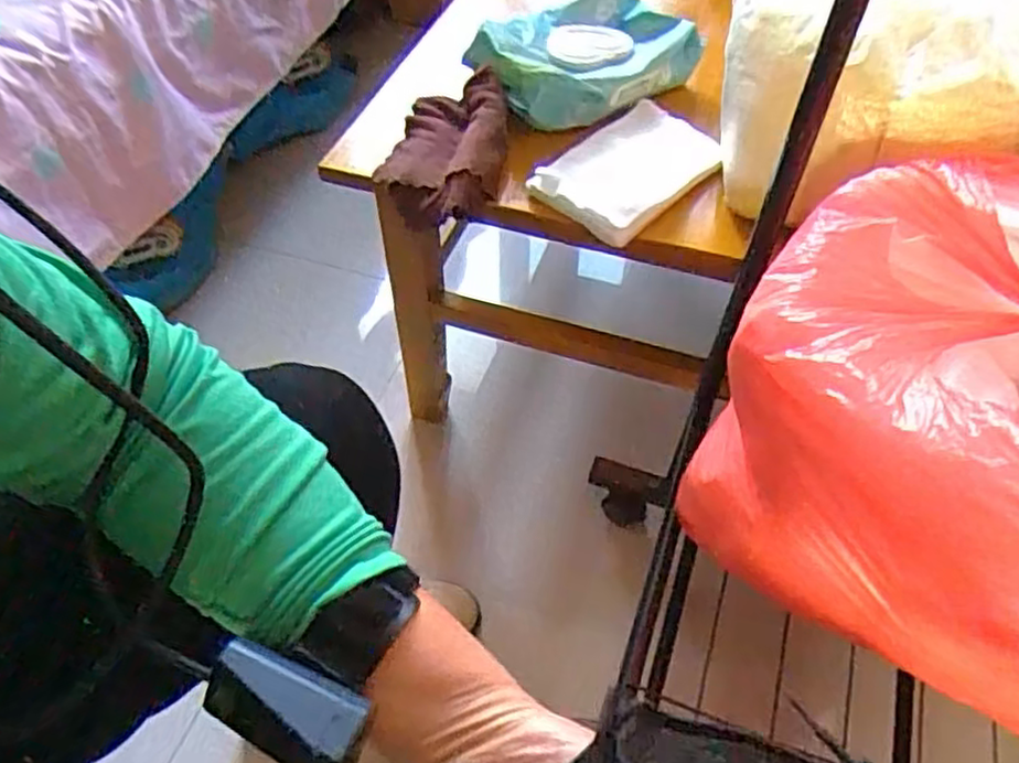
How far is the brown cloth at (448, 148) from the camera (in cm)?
67.7
